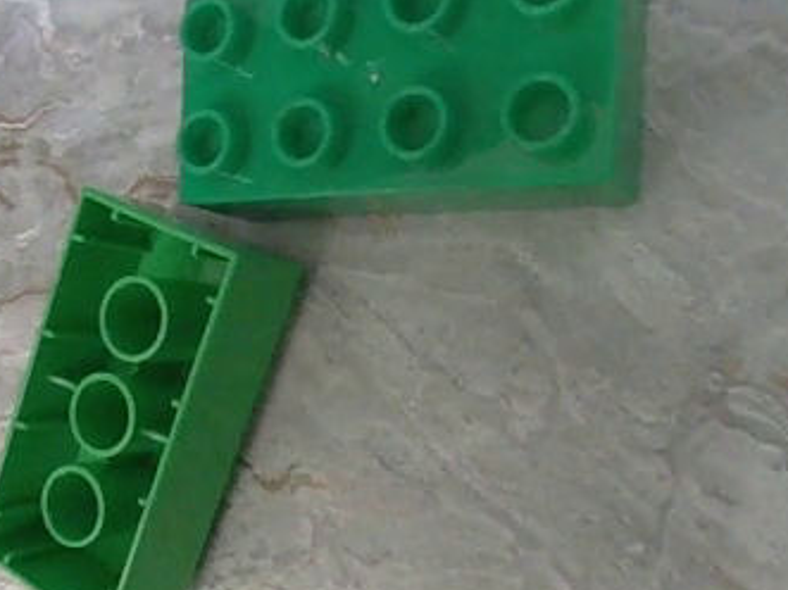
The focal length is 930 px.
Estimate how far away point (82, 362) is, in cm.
15.0
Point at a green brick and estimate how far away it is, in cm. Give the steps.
Position in the image: (163, 317)
Edge pixels: (23, 389), (234, 464)
Size in pixels = √((234 − 23)² + (464 − 389)²) = 224 px
True size ≈ 3.6 cm
Distance = focal length × true size ÷ size in pixels = 930 × 3.6 ÷ 224 = 14.9 cm
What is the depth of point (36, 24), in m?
0.179
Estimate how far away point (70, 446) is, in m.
0.157
